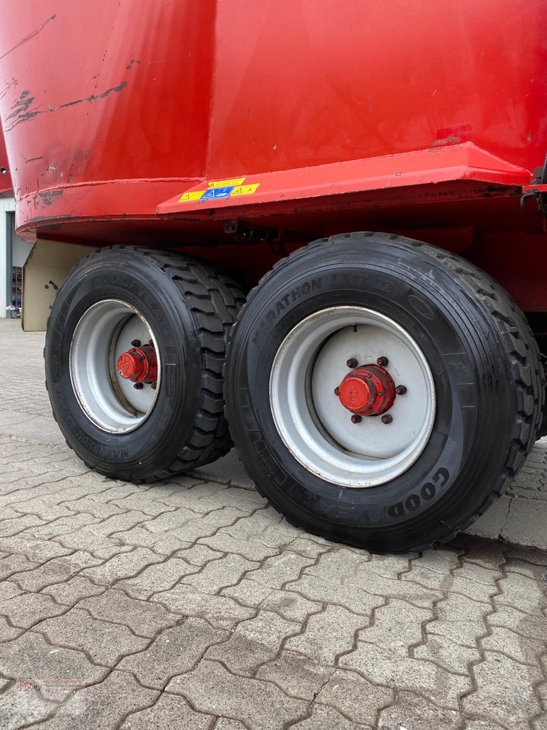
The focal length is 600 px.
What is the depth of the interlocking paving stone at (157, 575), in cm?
220.3
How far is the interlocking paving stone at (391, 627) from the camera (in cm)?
192.6
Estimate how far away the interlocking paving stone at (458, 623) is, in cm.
198.5
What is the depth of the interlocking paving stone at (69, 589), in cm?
208.8
